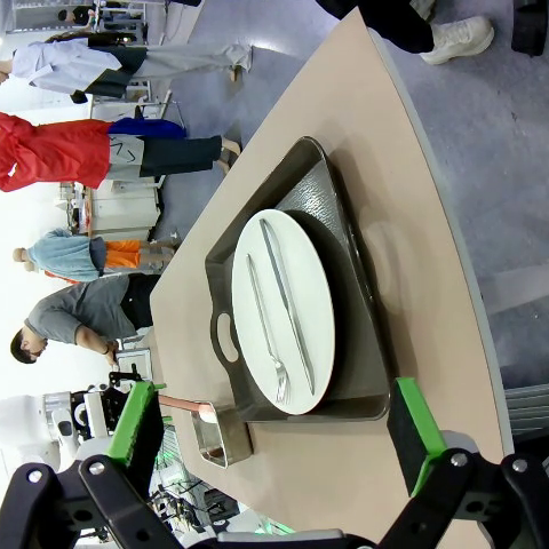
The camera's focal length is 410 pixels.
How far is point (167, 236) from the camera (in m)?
4.311
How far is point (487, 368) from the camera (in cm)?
28.4
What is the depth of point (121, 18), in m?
3.609
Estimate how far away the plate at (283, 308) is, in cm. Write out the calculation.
Real size ≈ 25.7 cm
Edges: (268, 209), (299, 415)
Size in pixels = √((299 − 268)² + (415 − 209)²) = 208 px
Distance = focal length × real size / size in pixels = 410 × 25.7 / 208 = 50.7 cm
